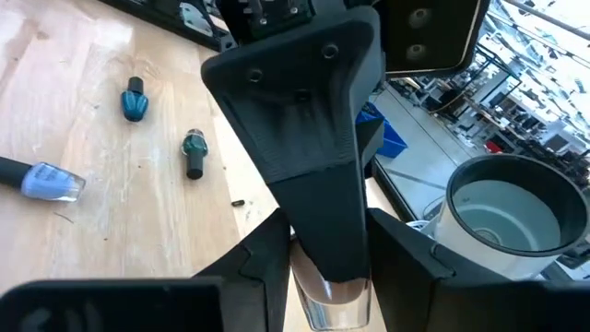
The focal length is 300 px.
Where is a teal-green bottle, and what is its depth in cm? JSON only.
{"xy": [194, 153], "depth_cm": 30.0}
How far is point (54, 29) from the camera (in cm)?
33.2
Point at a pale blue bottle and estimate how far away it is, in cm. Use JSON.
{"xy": [48, 182], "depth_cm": 19.7}
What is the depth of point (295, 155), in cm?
9.3
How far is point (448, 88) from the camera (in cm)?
494.9
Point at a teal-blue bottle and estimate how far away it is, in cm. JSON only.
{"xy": [135, 100], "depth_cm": 30.2}
